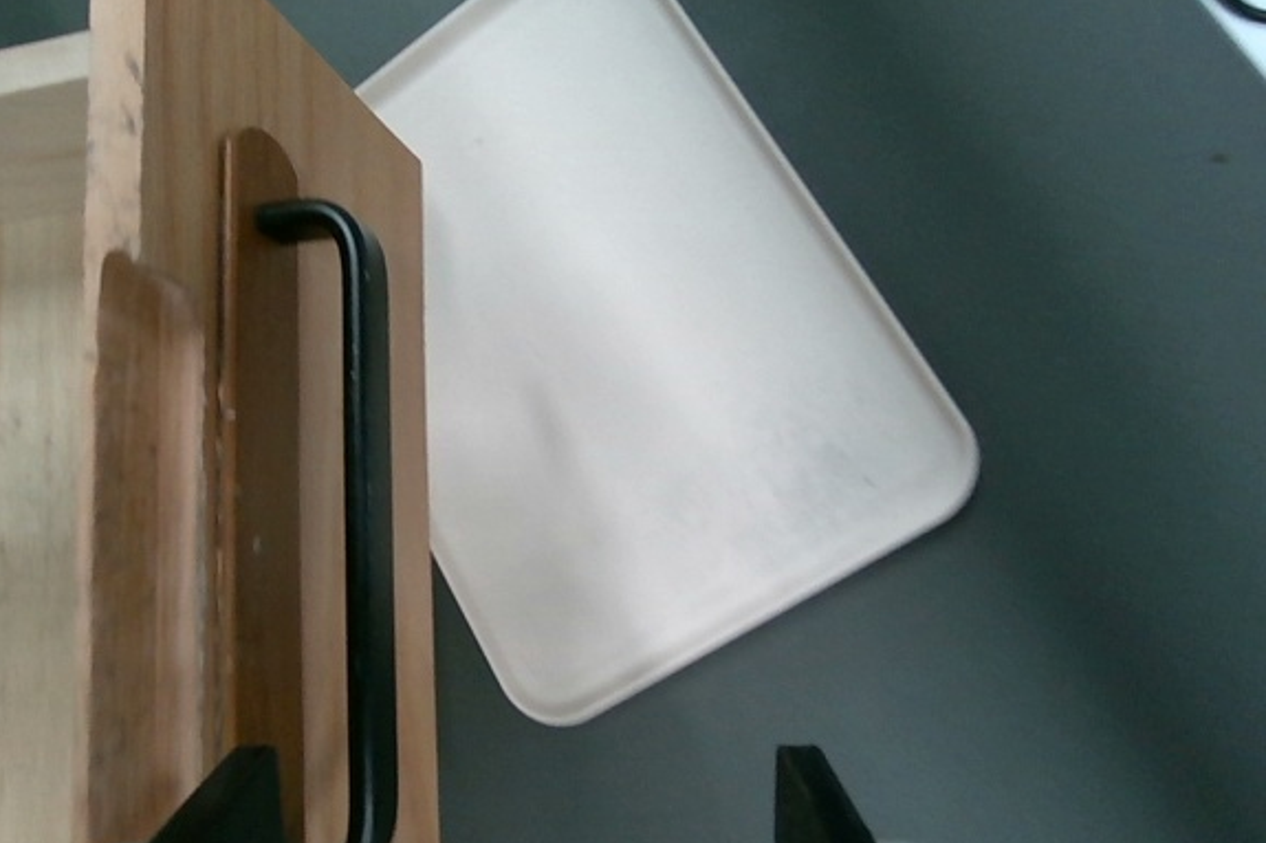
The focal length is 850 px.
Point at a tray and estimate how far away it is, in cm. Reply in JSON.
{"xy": [690, 421], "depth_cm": 44.3}
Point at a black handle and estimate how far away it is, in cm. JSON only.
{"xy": [300, 219], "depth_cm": 18.2}
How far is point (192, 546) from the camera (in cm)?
15.7
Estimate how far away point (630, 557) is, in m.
0.45
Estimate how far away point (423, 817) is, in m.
0.23
